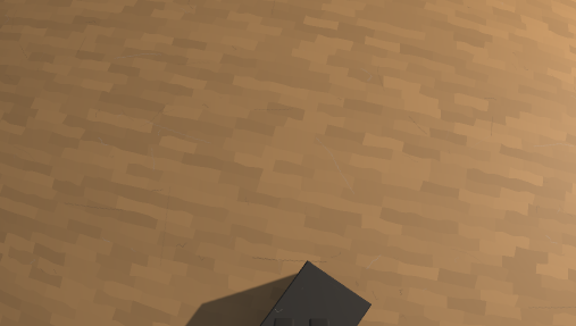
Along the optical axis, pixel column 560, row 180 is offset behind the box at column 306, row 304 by 7.6cm.
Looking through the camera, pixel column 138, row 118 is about 34.5cm away.
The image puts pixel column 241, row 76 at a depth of 35.7cm.
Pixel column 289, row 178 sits 32.7cm from the camera.
